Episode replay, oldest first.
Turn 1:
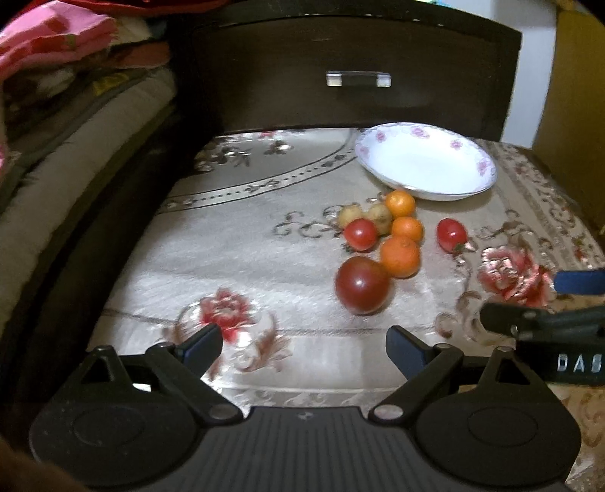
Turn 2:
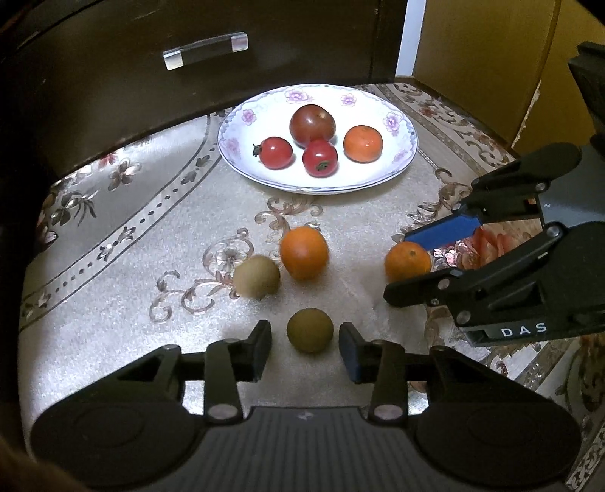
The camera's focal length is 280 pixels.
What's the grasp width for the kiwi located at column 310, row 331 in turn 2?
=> 2.5 cm.
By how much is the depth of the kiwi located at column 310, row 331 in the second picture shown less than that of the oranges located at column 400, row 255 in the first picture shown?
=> 7.2 cm.
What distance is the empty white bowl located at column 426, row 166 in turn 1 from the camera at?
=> 33.1 cm.
